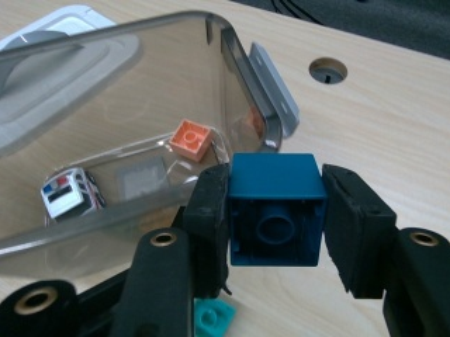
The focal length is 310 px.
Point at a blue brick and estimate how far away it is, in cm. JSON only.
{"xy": [276, 201], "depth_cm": 9.7}
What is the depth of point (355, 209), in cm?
7.5
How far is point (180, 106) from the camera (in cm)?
32.2
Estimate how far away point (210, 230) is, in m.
0.074
